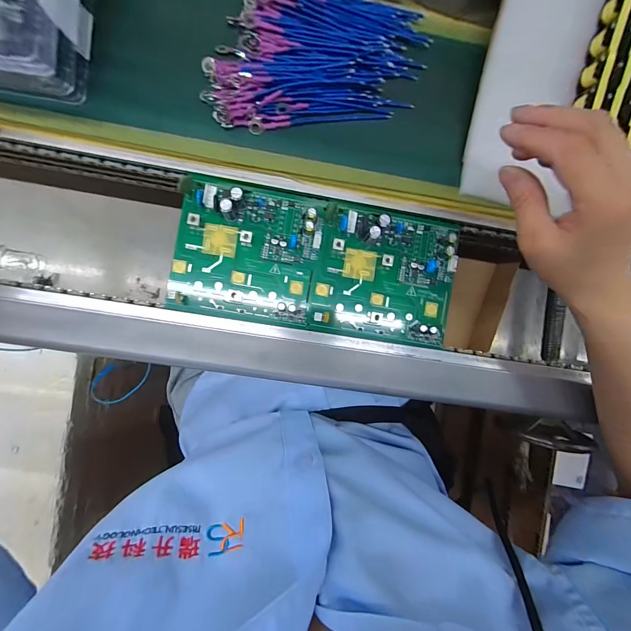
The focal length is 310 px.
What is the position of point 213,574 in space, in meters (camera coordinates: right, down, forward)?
(-0.057, 0.146, 0.174)

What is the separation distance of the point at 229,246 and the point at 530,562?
33.7 centimetres

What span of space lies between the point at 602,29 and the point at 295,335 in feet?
1.21

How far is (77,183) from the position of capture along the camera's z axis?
30.2 centimetres

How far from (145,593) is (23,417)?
49.5 cm

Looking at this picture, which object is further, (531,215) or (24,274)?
(24,274)

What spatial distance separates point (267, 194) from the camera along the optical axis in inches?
11.30

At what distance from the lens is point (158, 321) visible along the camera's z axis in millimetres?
264

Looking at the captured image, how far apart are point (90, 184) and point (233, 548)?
34.4cm

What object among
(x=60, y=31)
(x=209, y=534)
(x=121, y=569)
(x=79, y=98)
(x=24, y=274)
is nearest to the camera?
(x=121, y=569)

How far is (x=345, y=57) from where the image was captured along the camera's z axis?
0.918ft

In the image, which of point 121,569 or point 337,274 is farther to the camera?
point 337,274

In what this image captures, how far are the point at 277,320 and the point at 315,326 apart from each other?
36mm

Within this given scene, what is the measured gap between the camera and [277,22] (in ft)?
0.91

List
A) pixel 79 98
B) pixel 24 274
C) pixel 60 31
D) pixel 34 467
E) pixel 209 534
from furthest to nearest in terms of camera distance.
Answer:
pixel 34 467, pixel 24 274, pixel 79 98, pixel 60 31, pixel 209 534

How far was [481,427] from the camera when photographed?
1.899ft

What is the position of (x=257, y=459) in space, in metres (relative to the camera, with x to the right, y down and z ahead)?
(-0.044, 0.110, 0.235)

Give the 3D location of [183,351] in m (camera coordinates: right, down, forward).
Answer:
(-0.114, 0.031, 0.267)

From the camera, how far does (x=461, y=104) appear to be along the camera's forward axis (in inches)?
11.75

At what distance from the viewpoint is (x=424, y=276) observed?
295mm

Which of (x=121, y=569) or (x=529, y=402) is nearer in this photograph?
(x=121, y=569)

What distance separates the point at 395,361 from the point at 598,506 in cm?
18.5

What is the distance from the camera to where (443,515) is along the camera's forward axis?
9.20 inches
